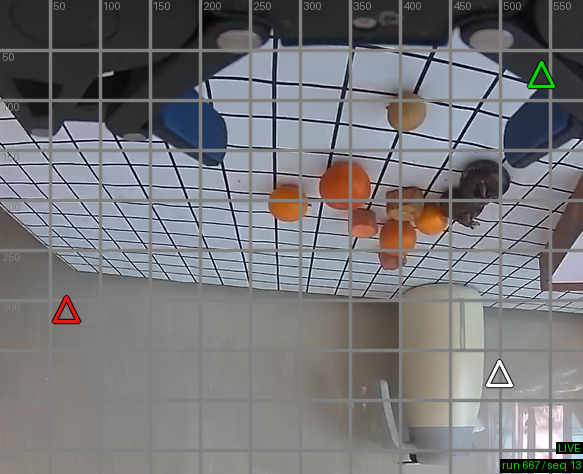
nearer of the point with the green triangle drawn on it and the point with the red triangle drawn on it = the point with the green triangle drawn on it
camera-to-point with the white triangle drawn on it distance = 696 millimeters
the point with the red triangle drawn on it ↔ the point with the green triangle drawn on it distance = 830 millimeters
